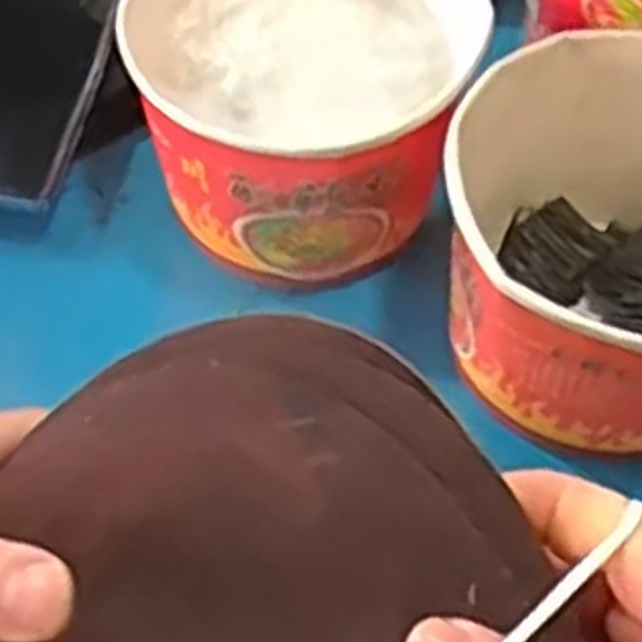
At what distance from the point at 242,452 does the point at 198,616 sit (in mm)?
41

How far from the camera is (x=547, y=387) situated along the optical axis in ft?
1.265

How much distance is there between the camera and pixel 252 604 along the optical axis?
0.293 metres

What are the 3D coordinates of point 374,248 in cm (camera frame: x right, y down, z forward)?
(1.8, -2.5, 44.2)

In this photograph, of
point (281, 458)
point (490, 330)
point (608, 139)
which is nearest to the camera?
point (281, 458)

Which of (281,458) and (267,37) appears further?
(267,37)

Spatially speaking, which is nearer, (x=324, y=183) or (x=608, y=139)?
(x=324, y=183)

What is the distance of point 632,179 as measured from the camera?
1.474 feet

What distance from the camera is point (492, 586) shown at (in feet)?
0.947

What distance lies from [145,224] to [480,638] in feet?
0.781

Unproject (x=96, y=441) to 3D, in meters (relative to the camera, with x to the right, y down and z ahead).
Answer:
(-0.055, 0.029, 0.301)

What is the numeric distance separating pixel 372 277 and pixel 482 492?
173 millimetres

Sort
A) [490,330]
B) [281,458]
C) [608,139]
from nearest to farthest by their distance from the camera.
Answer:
1. [281,458]
2. [490,330]
3. [608,139]

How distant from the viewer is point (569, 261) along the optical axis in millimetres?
428

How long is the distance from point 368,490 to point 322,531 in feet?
0.047

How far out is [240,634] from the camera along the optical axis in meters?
0.293

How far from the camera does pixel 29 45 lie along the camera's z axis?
19.01 inches

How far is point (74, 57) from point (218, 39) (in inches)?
2.65

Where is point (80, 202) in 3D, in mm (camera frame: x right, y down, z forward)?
(-92, -46, 476)

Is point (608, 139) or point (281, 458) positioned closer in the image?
point (281, 458)

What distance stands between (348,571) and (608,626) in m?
0.064

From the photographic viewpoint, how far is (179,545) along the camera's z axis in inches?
11.56

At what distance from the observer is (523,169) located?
445 millimetres
